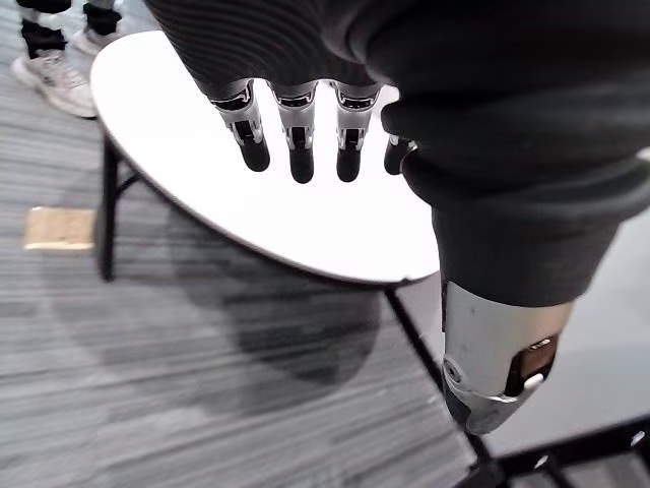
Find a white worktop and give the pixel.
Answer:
(182,151)

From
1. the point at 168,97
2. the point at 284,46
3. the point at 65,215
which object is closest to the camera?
the point at 284,46

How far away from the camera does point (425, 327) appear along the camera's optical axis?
0.999 metres

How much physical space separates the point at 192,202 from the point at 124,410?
399mm

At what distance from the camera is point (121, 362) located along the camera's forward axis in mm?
580

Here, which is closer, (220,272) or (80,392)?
(80,392)

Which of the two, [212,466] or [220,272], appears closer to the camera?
[212,466]

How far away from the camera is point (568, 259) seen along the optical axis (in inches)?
2.53

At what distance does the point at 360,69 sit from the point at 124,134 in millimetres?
455

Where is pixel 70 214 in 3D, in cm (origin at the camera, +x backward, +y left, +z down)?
(-71.4, 61.0, -9.0)

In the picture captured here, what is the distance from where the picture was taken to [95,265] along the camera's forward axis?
67.3 cm

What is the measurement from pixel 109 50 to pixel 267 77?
0.594m

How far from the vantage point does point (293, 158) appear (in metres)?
0.182

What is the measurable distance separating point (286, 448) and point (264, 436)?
50 mm

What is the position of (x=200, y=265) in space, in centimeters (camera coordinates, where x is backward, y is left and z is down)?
(-79.0, 34.1, 3.3)

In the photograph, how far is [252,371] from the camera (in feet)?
2.214

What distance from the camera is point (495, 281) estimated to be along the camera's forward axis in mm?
72

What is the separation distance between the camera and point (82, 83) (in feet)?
3.026
